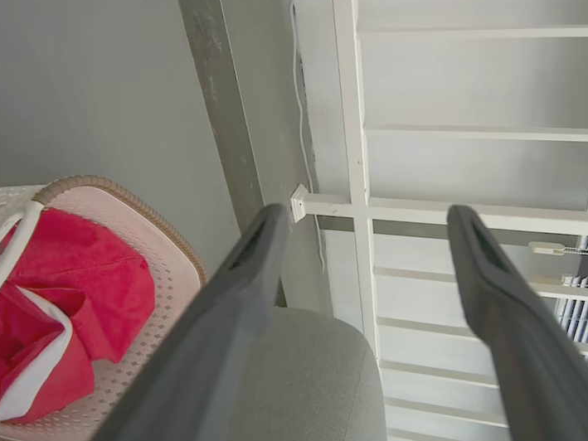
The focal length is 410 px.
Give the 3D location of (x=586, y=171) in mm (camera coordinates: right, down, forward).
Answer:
(752, -125, 941)

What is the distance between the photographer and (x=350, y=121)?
32.07 inches

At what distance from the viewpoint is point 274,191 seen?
89.4cm

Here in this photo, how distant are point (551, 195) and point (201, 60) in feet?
3.063

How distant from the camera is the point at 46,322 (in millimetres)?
427

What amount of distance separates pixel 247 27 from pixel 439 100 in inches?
20.44

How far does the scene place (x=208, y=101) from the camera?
753mm

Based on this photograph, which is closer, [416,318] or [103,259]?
[103,259]

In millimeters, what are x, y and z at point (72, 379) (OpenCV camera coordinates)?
(-230, 166, 463)

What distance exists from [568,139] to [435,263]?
23.20 inches

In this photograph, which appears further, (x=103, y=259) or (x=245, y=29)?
(x=245, y=29)

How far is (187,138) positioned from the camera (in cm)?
72.6

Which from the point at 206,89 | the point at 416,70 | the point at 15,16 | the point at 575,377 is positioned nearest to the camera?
the point at 575,377

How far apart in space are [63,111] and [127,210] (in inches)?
6.68

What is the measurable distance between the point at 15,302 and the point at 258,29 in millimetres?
593

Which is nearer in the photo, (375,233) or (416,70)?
(416,70)

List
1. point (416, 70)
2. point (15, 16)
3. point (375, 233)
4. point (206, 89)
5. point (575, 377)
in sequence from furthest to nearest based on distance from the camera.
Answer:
point (375, 233)
point (416, 70)
point (206, 89)
point (15, 16)
point (575, 377)

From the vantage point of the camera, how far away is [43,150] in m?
0.497

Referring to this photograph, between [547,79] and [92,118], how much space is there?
0.925 m

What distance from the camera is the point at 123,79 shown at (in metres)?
0.589

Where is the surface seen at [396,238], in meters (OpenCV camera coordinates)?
(0.305, 0.052, 1.191)

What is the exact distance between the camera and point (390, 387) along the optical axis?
137.5 cm

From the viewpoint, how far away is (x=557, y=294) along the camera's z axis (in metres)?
0.919
